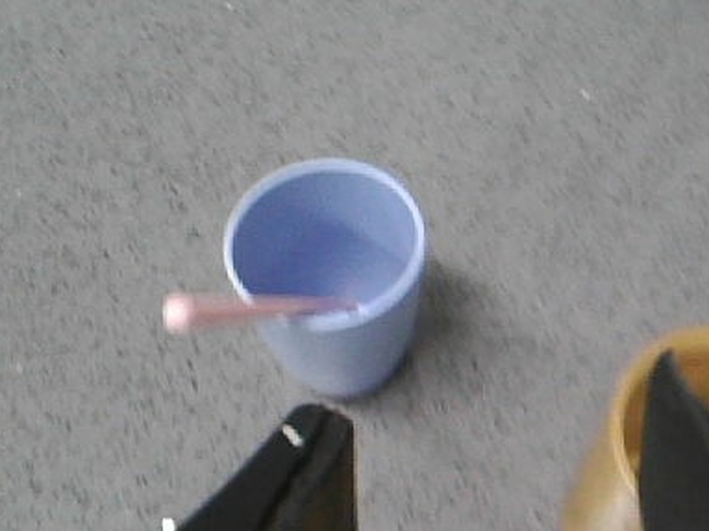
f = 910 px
<question>how much left or right till im lined up with the blue cup
(A) right: 7.2cm
(B) left: 7.2cm</question>
<answer>(B)</answer>
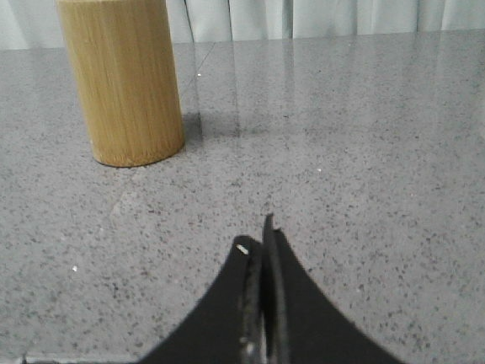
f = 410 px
<question>how much left or right till im lined up with the bamboo holder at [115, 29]
(A) right: 10.1cm
(B) left: 10.1cm</question>
<answer>(B)</answer>
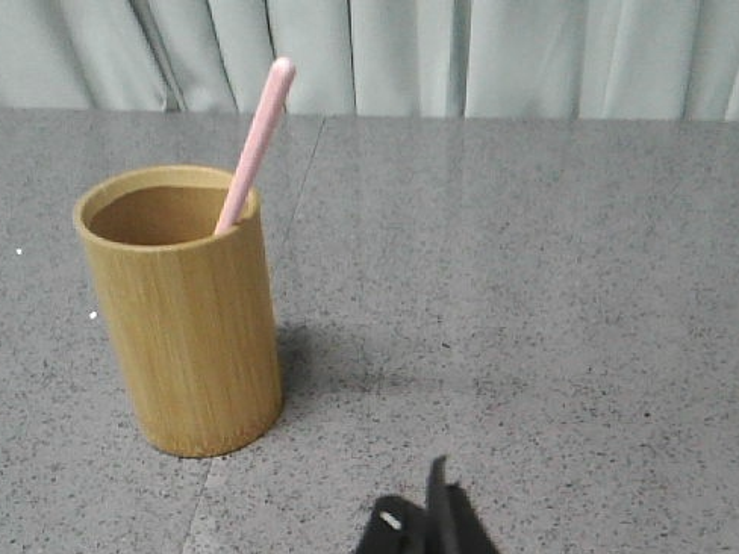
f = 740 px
<question>how much left or right till im lined up with the pink chopstick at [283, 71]
(A) left: 5.0cm
(B) right: 5.0cm</question>
<answer>(A)</answer>
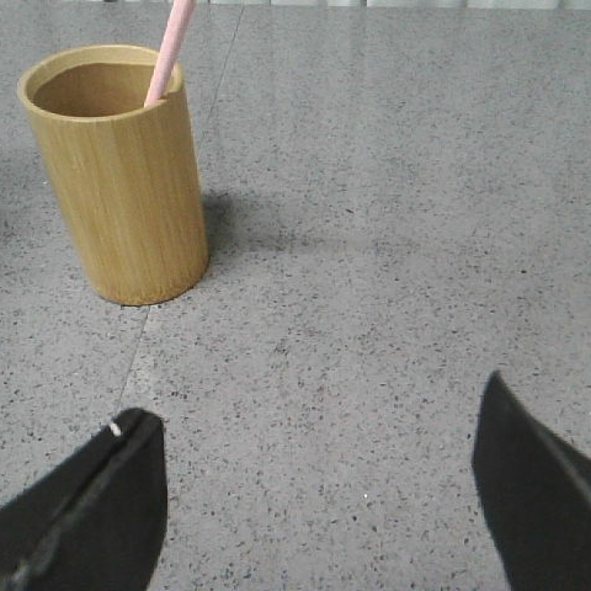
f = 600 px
<question>how much left or right till im lined up with the pink chopstick
(A) left: 6.7cm
(B) right: 6.7cm</question>
<answer>(A)</answer>
